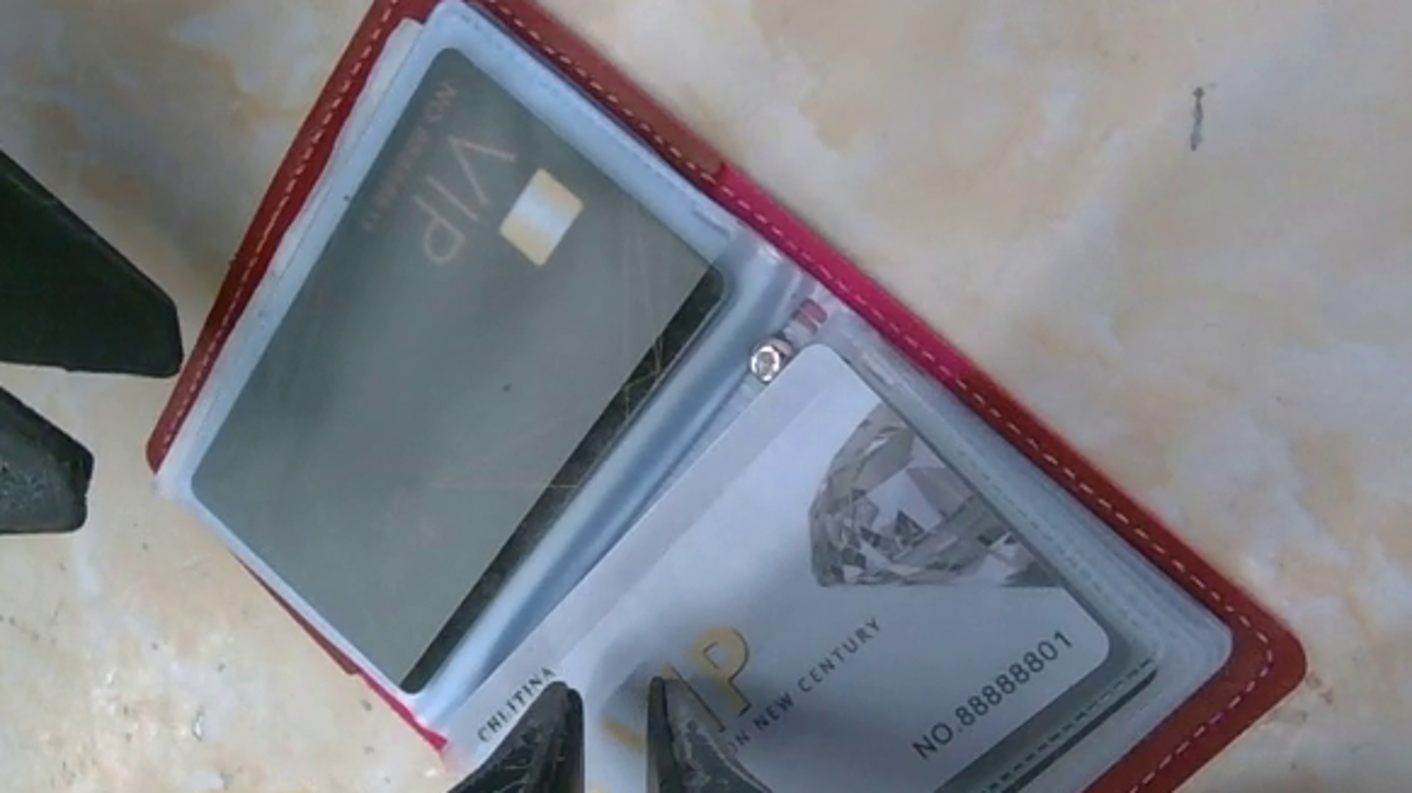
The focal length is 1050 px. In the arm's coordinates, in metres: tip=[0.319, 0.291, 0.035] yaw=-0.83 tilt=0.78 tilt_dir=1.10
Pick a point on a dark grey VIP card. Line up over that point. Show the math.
Dark grey VIP card: pixel (442, 379)
Where the gripper would land: (625, 692)
Gap right in the picture ≈ -0.030 m
Gap up in the picture ≈ 0.045 m
Picture right, in the arm's axes = (cos(yaw), sin(yaw)) = (cos(-0.83), sin(-0.83)) = (0.675, -0.738)
Picture up, in the arm's axes = (-sin(yaw), cos(yaw)) = (0.738, 0.675)
Move = gap right × picture right + gap up × picture up = -0.030 × (0.675, -0.738) + 0.045 × (0.738, 0.675) = (0.013, 0.053) m
New position = tip + move = (0.319, 0.291) + (0.013, 0.053) = (0.332, 0.344) m
Length of the move = √(0.013² + 0.053²) = 0.055 m
Lined up already (within 0.02 m)? 0.055 ≥ 0.02, so no
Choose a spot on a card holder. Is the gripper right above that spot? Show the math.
Card holder: pixel (1255, 658)
Where the gripper would land: (625, 692)
Gap right in the picture ≈ 0.082 m
Gap up in the picture ≈ 0.009 m
Picture right, in the arm's axes = (cos(yaw), sin(yaw)) = (cos(-0.83), sin(-0.83)) = (0.675, -0.738)
Picture up, in the arm's axes = (-sin(yaw), cos(yaw)) = (0.738, 0.675)
Move = gap right × picture right + gap up × picture up = 0.082 × (0.675, -0.738) + 0.009 × (0.738, 0.675) = (0.062, -0.054) m
New position = tip + move = (0.319, 0.291) + (0.062, -0.054) = (0.381, 0.237) m
Length of the move = √(0.062² + (-0.054)²) = 0.082 m
Lined up (within 0.02 m)? 0.082 ≥ 0.02, so no
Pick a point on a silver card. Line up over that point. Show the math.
Silver card: pixel (877, 622)
Where the gripper would land: (625, 692)
Gap right in the picture ≈ 0.035 m
Gap up in the picture ≈ 0.014 m
Picture right, in the arm's axes = (cos(yaw), sin(yaw)) = (cos(-0.83), sin(-0.83)) = (0.675, -0.738)
Picture up, in the arm's axes = (-sin(yaw), cos(yaw)) = (0.738, 0.675)
Move = gap right × picture right + gap up × picture up = 0.035 × (0.675, -0.738) + 0.014 × (0.738, 0.675) = (0.034, -0.016) m
New position = tip + move = (0.319, 0.291) + (0.034, -0.016) = (0.353, 0.275) m
Length of the move = √(0.034² + (-0.016)²) = 0.038 m
Lined up already (within 0.02 m)? 0.038 ≥ 0.02, so no
